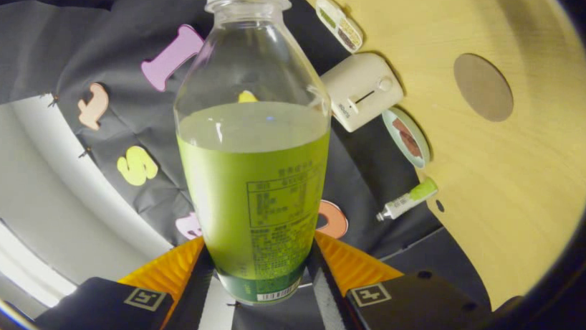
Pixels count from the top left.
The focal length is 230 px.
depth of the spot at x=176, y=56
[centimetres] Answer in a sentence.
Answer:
From the viewpoint of this photo, the spot at x=176, y=56 is 66.9 centimetres away.
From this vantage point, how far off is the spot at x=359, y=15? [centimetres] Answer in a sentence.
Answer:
From the viewpoint of this photo, the spot at x=359, y=15 is 41.1 centimetres away.
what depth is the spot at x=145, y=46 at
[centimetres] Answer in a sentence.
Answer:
The spot at x=145, y=46 appears at a camera distance of 63.2 centimetres.
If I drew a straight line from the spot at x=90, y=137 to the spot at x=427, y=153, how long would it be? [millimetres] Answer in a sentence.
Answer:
The distance of the spot at x=90, y=137 from the spot at x=427, y=153 is about 1442 millimetres.
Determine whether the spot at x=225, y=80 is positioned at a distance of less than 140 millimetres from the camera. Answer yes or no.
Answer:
yes
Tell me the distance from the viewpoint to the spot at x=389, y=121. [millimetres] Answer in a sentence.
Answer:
From the viewpoint of this photo, the spot at x=389, y=121 is 722 millimetres away.
